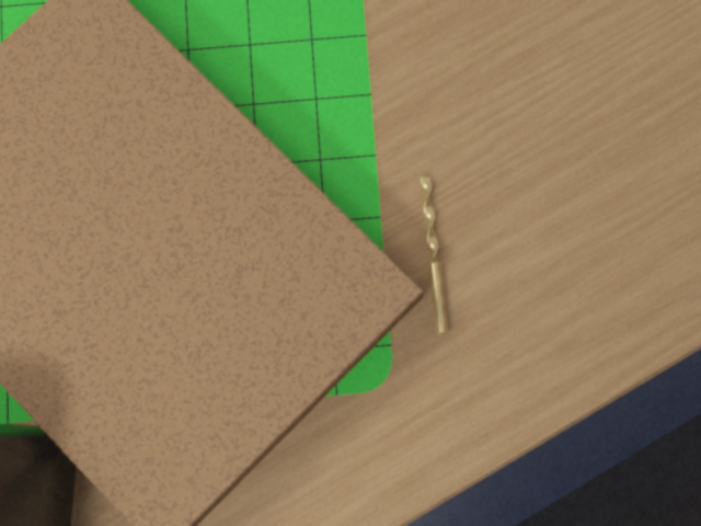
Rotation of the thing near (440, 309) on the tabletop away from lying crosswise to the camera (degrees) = 85
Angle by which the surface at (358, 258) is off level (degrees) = 0
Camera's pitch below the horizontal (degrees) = 81
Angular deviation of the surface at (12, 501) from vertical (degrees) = 0
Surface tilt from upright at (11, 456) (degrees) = 0
